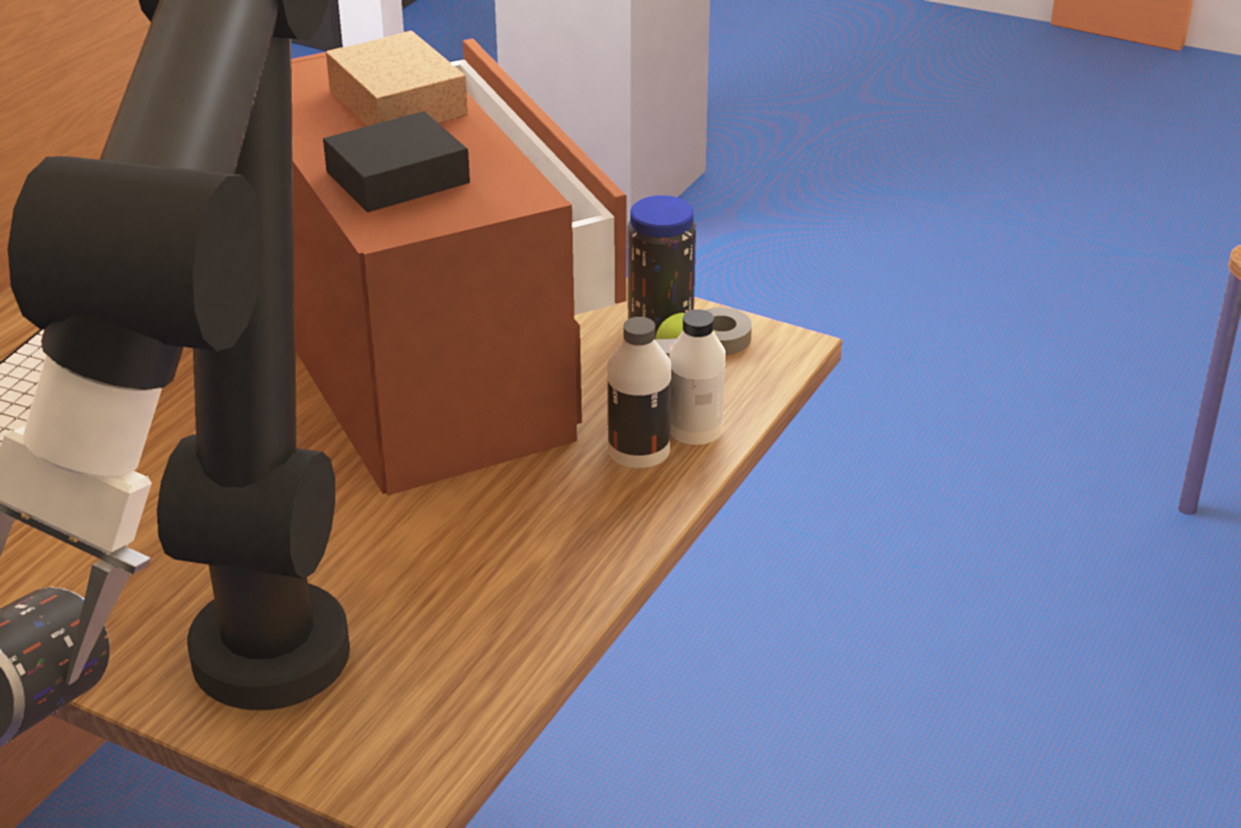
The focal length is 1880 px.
The z-distance from the camera to the bottle seen at (697,381) is 6.0 ft.
The range offset of the jar seen at (660,258) beyond point (290,287) is 1.7 ft.
The photo places the box seen at (397,79) at a depth of 6.0 ft.
From the camera's viewpoint, the farther of point (84,403) and point (650,189) is point (650,189).
The camera's distance to point (349,436) comes out to 6.2 ft.
Of point (178,517) and point (478,90), the one farther from the camera is point (478,90).
The camera is separated from point (272,681) by 5.1 ft.
Between point (84,403) and the box seen at (397,79), the distance is 2.7 ft.
